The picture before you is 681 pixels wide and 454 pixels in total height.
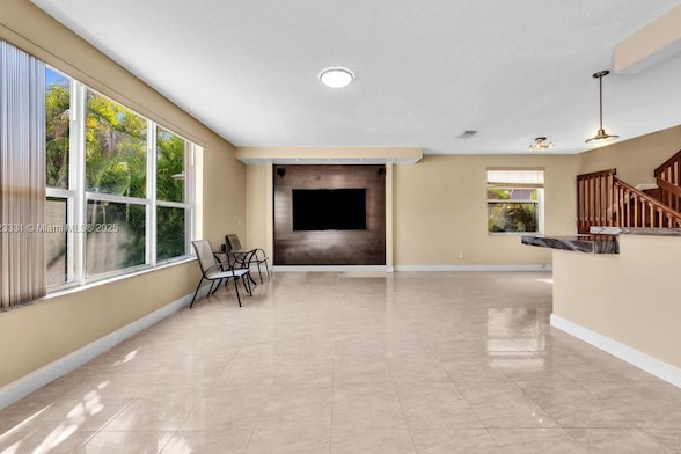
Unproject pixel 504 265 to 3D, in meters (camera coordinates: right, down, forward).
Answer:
(3.81, 0.91, 7.24)

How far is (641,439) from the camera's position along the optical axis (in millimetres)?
1591

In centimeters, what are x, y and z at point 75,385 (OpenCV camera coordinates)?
(-185, 111, 219)

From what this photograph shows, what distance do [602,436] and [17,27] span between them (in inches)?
168

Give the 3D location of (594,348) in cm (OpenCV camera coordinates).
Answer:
(228, 109, 278)

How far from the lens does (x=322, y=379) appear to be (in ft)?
7.38

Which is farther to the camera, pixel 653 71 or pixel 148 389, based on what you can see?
pixel 653 71

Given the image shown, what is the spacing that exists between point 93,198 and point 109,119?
83cm

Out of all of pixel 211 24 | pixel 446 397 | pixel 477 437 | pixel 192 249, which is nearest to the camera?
pixel 477 437

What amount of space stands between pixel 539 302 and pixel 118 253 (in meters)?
5.24

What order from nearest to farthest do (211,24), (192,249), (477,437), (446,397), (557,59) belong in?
(477,437) < (446,397) < (211,24) < (557,59) < (192,249)

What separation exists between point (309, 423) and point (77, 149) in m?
2.86

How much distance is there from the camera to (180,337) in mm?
3092

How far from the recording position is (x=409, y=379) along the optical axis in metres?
2.24

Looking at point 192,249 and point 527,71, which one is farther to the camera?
point 192,249

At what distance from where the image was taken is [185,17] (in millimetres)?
2317

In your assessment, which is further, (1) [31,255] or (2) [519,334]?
(2) [519,334]

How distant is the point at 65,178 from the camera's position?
2.58 m

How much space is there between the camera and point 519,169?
7327mm

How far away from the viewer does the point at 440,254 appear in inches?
288

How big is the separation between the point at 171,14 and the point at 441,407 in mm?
3235

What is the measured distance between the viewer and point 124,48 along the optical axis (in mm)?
2734

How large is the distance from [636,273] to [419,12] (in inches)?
103
